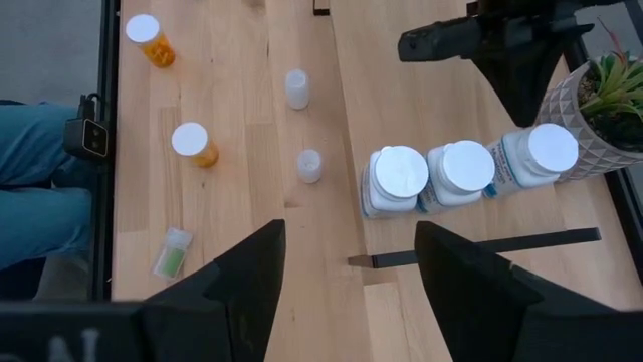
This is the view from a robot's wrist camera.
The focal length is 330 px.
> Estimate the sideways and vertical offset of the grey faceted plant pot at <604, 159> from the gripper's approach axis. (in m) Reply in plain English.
The in-plane displacement from the gripper axis to the grey faceted plant pot at <604, 159> amounts to 0.322 metres to the right and 0.054 metres down.
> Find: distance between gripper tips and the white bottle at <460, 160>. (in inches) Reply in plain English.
The distance from the fingertips to the white bottle at <460, 160> is 6.5 inches.
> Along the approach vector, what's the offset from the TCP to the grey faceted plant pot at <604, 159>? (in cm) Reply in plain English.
Ignoring sideways offset, the grey faceted plant pot at <604, 159> is ahead of the fingertips along the gripper's axis by 27.0 centimetres.
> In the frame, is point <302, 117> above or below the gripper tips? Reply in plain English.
In the frame, point <302, 117> is above the gripper tips.
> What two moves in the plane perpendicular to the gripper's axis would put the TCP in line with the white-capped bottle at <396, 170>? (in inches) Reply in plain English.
The sideways and vertical offset from the gripper's axis to the white-capped bottle at <396, 170> is 1.7 inches to the right and 0.8 inches down.
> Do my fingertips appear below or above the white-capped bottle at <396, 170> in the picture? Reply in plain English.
In the picture, the fingertips are below the white-capped bottle at <396, 170>.
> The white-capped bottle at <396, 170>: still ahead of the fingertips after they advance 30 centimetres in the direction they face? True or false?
false
